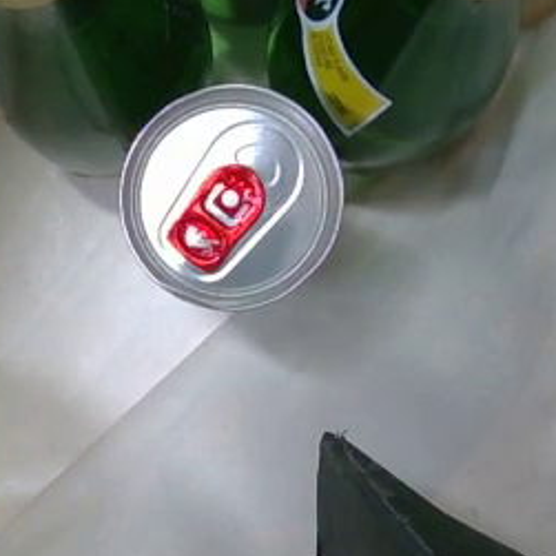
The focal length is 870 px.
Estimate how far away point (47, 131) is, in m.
0.245
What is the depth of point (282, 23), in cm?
24.2
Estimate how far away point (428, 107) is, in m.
0.218
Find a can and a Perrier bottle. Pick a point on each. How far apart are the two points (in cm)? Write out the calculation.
Can: at (233, 182), depth ≈ 20.0 cm
Perrier bottle: at (397, 32), depth ≈ 19.1 cm
Offset in the image plane ≈ 4.8 cm
Depth offset = 20.0 − 19.1 = 0.9 cm
Distance = √(offset in the image plane² + depth offset²) = √(4.8² + 0.9²) = 4.9 cm
